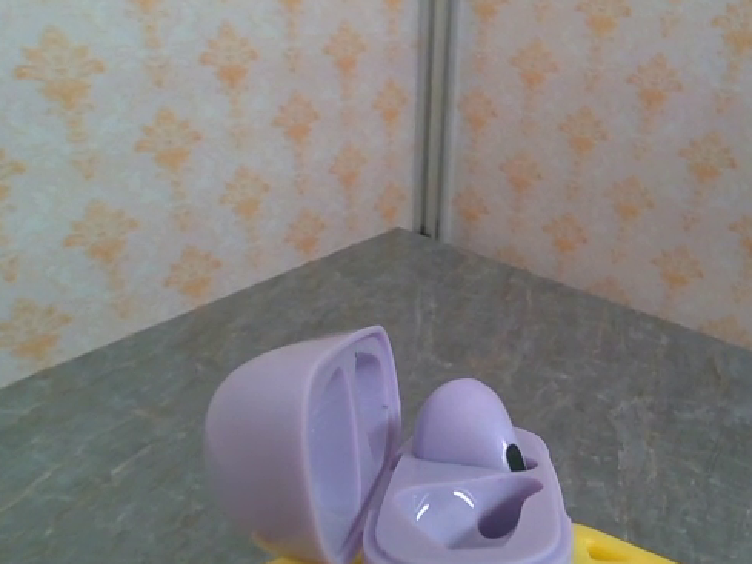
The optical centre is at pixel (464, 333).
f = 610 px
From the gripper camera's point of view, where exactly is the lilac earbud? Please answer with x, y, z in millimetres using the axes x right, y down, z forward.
[0, 12, 74]

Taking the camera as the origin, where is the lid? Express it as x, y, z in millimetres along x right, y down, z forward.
[-15, 8, 55]

